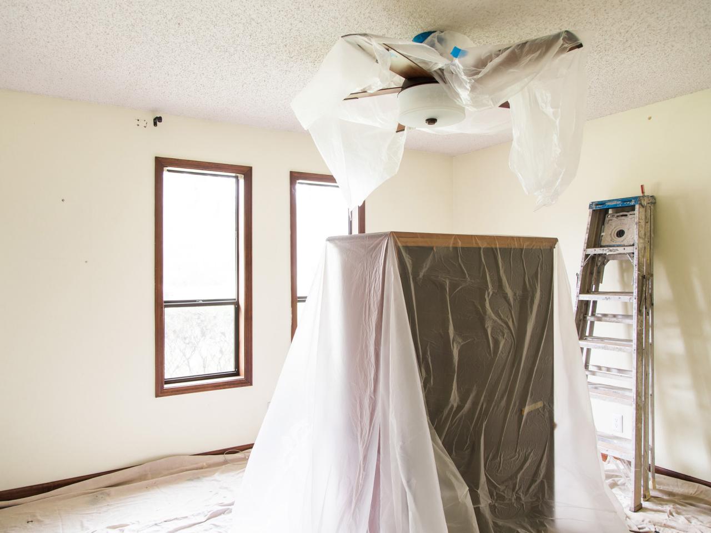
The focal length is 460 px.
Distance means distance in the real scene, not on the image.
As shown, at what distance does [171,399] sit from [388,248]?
2166 mm

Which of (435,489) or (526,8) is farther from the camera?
(526,8)

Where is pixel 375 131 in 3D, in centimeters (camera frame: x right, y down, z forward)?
(9, -59, 200)

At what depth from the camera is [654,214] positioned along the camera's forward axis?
2.78 meters

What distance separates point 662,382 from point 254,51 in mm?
2923

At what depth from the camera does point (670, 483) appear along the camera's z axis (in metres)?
2.60

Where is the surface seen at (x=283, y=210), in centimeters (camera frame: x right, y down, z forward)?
(-53, -40, 333)

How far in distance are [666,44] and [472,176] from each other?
6.74ft

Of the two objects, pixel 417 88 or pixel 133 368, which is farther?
pixel 133 368

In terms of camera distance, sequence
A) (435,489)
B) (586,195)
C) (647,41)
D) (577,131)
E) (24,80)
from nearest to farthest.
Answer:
(435,489) → (577,131) → (647,41) → (24,80) → (586,195)

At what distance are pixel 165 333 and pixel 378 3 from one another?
2.34 meters

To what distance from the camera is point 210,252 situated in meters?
3.17

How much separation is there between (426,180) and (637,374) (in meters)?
2.26

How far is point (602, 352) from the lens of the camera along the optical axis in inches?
120

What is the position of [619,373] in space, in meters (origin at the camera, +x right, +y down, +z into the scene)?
(1.59, 0.65, 2.78)

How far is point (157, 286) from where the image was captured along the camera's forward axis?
291cm

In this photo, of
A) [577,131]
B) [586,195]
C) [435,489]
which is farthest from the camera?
[586,195]

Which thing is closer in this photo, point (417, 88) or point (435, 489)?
point (435, 489)

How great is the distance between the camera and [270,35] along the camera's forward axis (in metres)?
1.98

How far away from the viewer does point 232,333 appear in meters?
3.23

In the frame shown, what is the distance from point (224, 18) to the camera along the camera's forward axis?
6.04 ft

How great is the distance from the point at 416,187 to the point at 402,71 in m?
2.31

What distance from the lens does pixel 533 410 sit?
1.68m
